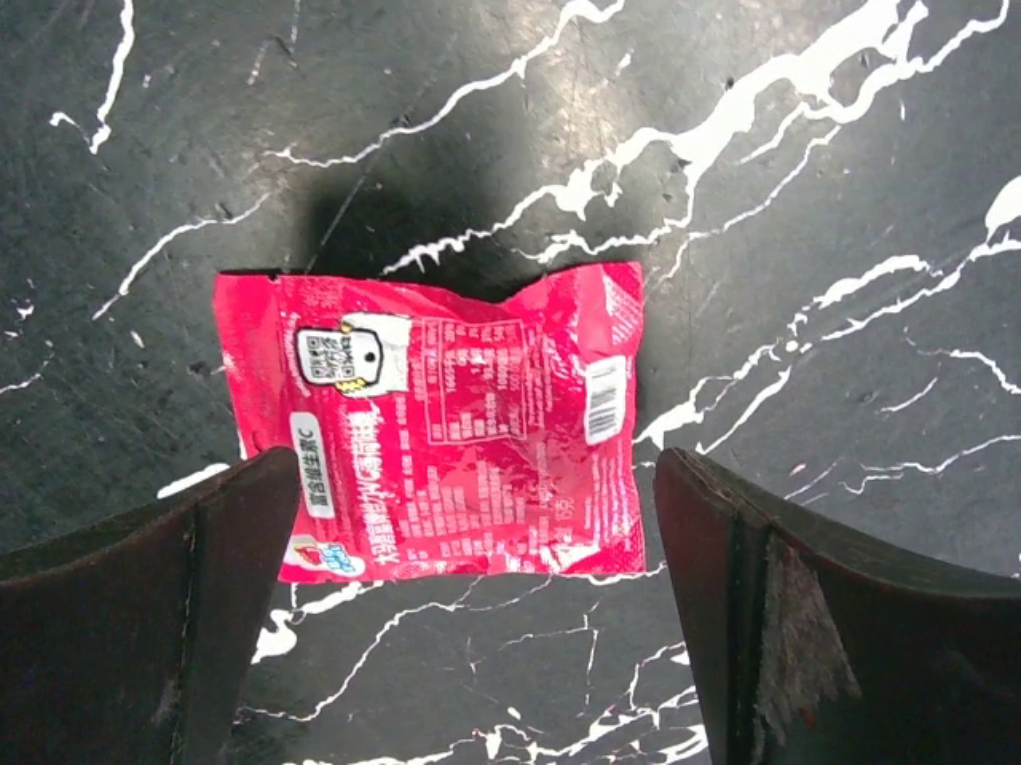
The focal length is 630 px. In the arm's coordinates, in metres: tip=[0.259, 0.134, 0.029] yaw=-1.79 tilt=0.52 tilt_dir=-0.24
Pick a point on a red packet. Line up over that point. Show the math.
Red packet: at (458, 429)
Going straight down, the gripper lands at: (477, 459)
Offset right in the image: about -0.004 m
Offset up in the image: about 0.010 m
Image right, in the arm's axes = (cos(yaw), sin(yaw)) = (cos(-1.79), sin(-1.79)) = (-0.217, -0.976)
Image up, in the arm's axes = (-sin(yaw), cos(yaw)) = (0.976, -0.217)
Move = offset right * image right + offset up * image up = -0.004 * (-0.217, -0.976) + 0.010 * (0.976, -0.217) = (0.011, 0.002) m
Target = tip + move = (0.259, 0.134) + (0.011, 0.002) = (0.270, 0.136) m
Length of the move = sqrt(0.011^2 + 0.002^2) = 0.011 m
Lined up before moving (within 0.02 m)? 0.011 < 0.02, so yes
